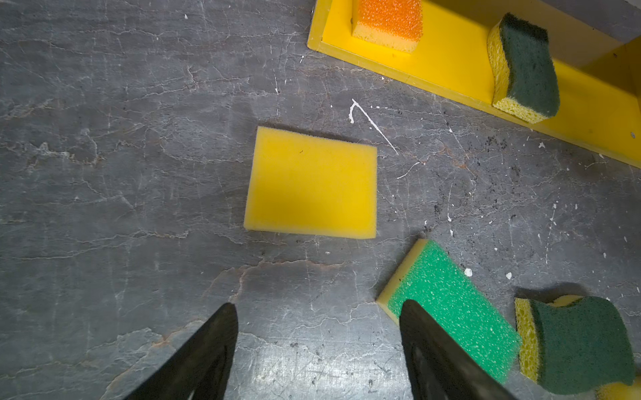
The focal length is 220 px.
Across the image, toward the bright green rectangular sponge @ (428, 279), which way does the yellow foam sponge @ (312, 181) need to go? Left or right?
Right

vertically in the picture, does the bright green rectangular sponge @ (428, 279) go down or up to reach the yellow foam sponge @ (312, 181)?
Up

